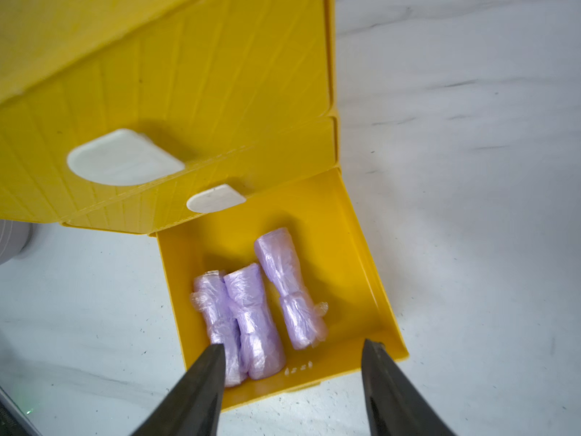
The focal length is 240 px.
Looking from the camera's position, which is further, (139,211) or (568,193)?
(568,193)

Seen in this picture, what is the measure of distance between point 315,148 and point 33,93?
0.404 feet

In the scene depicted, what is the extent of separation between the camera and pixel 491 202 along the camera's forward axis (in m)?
0.24

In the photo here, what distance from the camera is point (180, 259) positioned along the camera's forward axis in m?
0.26

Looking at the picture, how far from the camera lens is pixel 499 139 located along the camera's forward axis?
0.803ft

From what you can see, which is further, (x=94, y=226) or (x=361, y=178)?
(x=361, y=178)

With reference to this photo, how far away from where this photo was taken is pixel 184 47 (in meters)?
0.07

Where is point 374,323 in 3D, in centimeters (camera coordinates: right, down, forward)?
(8.3, 9.7, 24.0)

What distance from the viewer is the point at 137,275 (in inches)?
12.23

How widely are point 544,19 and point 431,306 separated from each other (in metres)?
0.31

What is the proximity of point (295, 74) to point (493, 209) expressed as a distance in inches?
9.69

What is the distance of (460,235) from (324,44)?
0.23 meters

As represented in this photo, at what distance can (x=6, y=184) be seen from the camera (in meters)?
0.10

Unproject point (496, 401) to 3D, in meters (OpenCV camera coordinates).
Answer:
(0.180, 0.149, 0.210)

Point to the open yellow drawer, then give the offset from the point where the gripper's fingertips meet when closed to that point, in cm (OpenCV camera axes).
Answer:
[341,254], offset (5.2, -1.4, 16.3)

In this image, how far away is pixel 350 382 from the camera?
23.8 centimetres

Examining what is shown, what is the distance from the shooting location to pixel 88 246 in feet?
1.10

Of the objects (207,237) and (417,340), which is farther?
(207,237)
